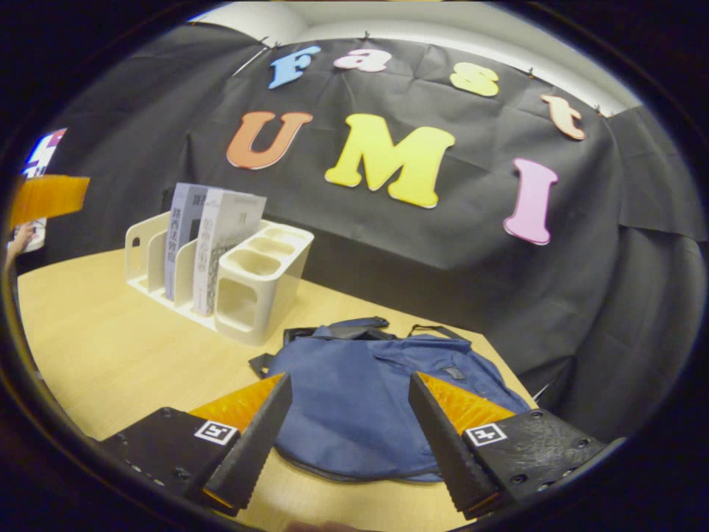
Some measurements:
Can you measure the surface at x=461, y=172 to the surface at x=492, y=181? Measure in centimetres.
9.8
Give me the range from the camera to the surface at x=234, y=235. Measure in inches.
16.3
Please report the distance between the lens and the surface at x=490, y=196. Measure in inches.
24.1
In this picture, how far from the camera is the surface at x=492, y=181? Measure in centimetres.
60.9
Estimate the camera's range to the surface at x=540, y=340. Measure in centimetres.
61.9
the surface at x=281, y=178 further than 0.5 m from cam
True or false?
True
